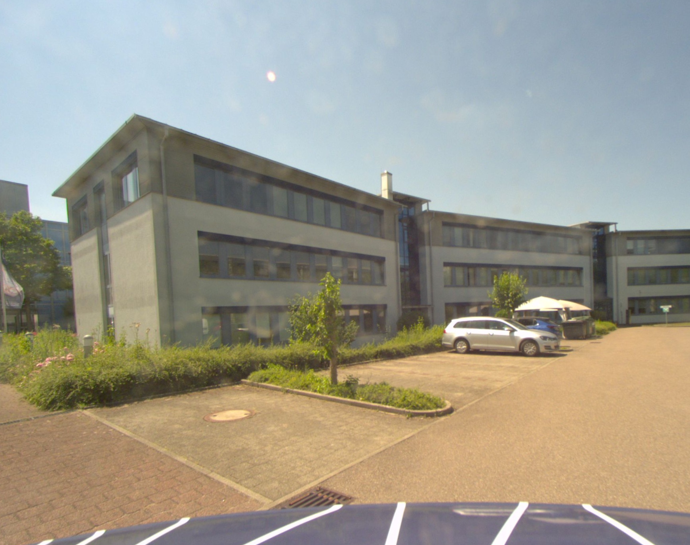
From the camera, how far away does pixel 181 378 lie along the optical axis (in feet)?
25.6

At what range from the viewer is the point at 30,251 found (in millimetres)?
33098

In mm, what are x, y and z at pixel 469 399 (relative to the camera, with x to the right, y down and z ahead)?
(2533, 2546, 6729)

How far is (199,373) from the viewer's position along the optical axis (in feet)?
26.8

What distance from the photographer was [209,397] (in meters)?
7.81

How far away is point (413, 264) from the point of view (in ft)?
93.1

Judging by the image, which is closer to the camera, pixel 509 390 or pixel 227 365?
pixel 509 390

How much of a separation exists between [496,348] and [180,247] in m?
13.2

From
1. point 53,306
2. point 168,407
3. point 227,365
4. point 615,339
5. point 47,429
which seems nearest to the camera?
point 47,429

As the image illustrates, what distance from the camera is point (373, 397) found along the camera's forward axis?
6139mm

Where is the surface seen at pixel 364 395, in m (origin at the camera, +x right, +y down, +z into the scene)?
(0.39, 2.26, 6.45)

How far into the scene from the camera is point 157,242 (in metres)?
15.6

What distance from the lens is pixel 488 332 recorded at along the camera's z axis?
12935 mm

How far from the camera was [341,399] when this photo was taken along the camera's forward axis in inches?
254

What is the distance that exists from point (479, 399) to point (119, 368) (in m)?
7.10

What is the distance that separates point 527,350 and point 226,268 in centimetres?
1327

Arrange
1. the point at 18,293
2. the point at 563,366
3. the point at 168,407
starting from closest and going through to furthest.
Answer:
the point at 168,407 → the point at 563,366 → the point at 18,293

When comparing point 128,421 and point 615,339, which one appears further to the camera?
point 615,339

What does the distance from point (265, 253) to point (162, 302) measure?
526 cm

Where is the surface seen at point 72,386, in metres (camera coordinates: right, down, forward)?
(-4.65, 2.03, 6.91)

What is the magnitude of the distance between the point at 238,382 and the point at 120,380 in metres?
2.28

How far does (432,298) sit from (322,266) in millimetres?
10173

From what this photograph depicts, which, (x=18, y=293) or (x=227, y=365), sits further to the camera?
(x=18, y=293)
